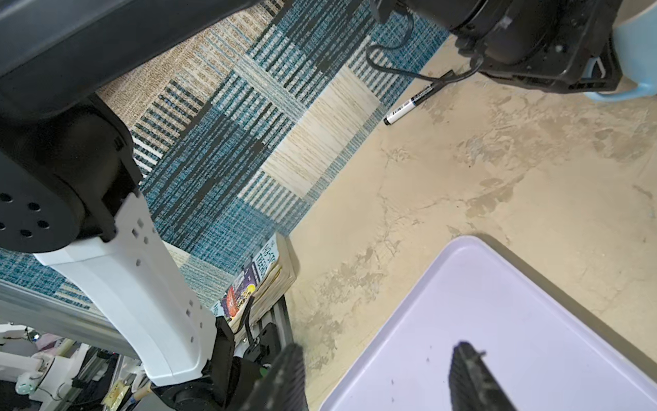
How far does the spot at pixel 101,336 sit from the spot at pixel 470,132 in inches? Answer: Straight line: 29.1 inches.
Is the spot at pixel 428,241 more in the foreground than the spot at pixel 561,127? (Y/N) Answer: N
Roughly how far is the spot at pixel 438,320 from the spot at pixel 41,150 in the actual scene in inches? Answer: My estimate is 13.2 inches.
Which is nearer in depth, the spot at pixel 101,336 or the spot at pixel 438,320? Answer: Closer: the spot at pixel 438,320
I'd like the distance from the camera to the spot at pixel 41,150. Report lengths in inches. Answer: It's 8.9 inches away.
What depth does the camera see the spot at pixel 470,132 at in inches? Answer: Somewhere near 17.4 inches.
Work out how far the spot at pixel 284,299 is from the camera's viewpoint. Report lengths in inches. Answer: Looks like 24.1 inches.
